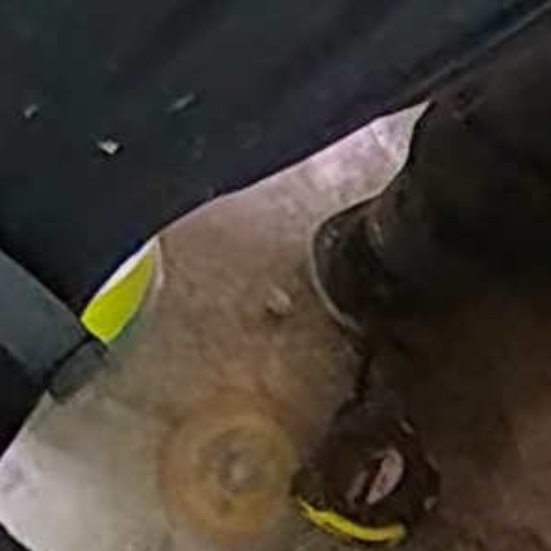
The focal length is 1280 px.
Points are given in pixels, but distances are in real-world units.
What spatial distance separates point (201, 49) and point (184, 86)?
0.014 m

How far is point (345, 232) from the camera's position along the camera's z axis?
2.414 feet

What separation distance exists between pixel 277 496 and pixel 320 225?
0.169 m

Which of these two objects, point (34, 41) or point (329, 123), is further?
point (329, 123)

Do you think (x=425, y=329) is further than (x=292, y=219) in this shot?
No

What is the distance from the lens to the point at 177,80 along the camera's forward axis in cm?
42.6

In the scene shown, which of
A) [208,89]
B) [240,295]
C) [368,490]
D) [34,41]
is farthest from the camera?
[240,295]

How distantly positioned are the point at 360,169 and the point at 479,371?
0.158m

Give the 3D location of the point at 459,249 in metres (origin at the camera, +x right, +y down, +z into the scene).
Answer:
(0.097, -0.014, 0.678)

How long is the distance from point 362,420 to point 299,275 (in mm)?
98

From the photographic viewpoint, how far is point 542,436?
728 millimetres

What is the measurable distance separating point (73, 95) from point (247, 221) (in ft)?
1.262

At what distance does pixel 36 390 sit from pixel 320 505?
30.7 cm

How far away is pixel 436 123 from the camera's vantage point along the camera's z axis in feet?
2.140

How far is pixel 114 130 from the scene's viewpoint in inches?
16.49

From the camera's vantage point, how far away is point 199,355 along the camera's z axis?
0.759 meters

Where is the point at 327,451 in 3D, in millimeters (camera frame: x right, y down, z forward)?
(29, 98, 709)

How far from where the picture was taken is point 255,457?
0.738 metres

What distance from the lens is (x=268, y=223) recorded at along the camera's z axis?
786 millimetres

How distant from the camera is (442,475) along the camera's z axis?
72.0 centimetres

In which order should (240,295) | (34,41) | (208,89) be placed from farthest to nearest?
(240,295)
(208,89)
(34,41)

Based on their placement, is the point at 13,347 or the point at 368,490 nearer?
the point at 13,347

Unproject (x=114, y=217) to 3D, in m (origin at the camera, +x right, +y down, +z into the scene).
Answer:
(-0.054, -0.019, 0.429)
